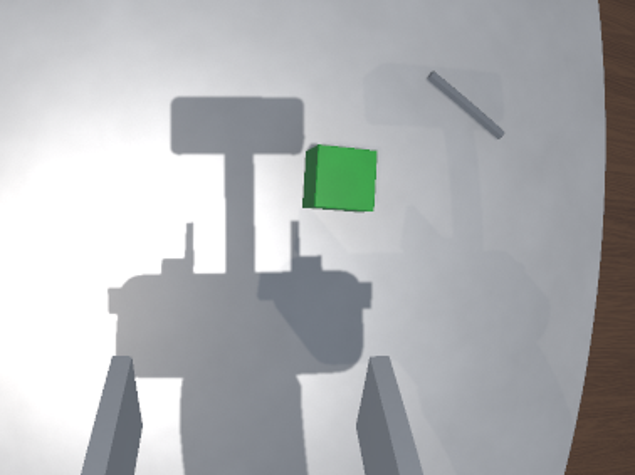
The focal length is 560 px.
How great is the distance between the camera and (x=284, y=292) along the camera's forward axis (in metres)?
0.315

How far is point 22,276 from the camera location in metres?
0.281

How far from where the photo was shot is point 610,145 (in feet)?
4.151

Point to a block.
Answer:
(340, 178)

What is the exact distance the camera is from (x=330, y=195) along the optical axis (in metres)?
0.286

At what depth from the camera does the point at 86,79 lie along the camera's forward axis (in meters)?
0.285

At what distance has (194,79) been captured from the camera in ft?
0.981
